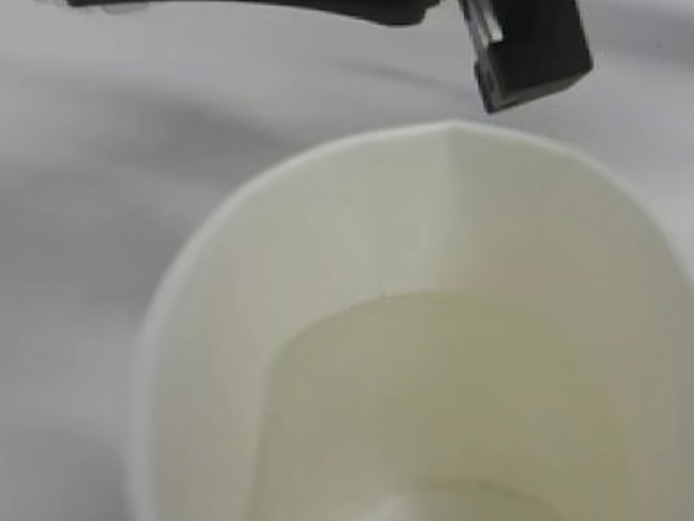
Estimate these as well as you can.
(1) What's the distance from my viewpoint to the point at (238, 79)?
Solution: 0.341 metres.
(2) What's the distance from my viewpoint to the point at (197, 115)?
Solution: 0.321 metres.
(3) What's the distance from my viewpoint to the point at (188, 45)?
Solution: 0.358 metres.
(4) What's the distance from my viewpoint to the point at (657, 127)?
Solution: 0.320 metres.
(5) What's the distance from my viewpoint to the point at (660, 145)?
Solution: 0.311 metres.
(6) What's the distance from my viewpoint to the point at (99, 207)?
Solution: 0.281 metres.
